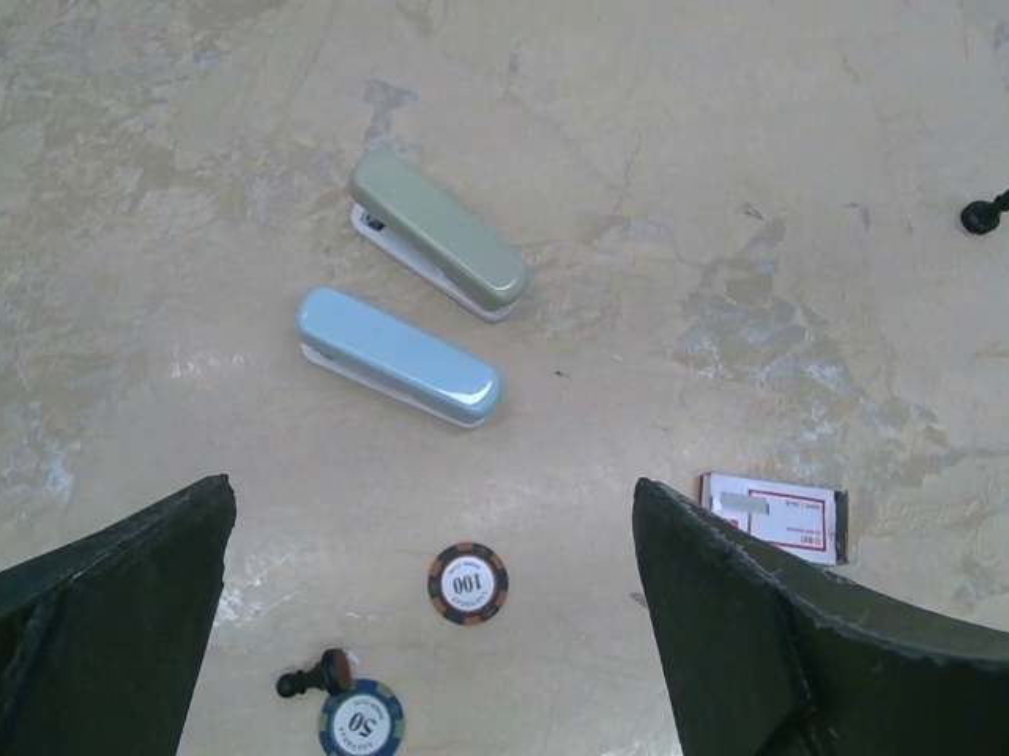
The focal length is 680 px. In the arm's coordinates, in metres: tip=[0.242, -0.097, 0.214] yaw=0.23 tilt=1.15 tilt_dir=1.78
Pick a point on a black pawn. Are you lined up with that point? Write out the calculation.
Black pawn: pixel (981, 216)
Where the gripper would land if lowered vertically: (428, 555)
Error right in the image ≈ 0.331 m
Error up in the image ≈ 0.200 m
Image right, in the arm's axes = (cos(yaw), sin(yaw)) = (cos(0.23), sin(0.23)) = (0.974, 0.228)
Image up, in the arm's axes = (-sin(yaw), cos(yaw)) = (-0.228, 0.974)
Move = error right × image right + error up × image up = 0.331 × (0.974, 0.228) + 0.200 × (-0.228, 0.974) = (0.277, 0.270) m
Goal = tip + move = (0.242, -0.097) + (0.277, 0.270) = (0.519, 0.173) m
Distance to move = √(0.277² + 0.270²) = 0.387 m
Lined up (within 0.02 m)? 0.387 ≥ 0.02, so no
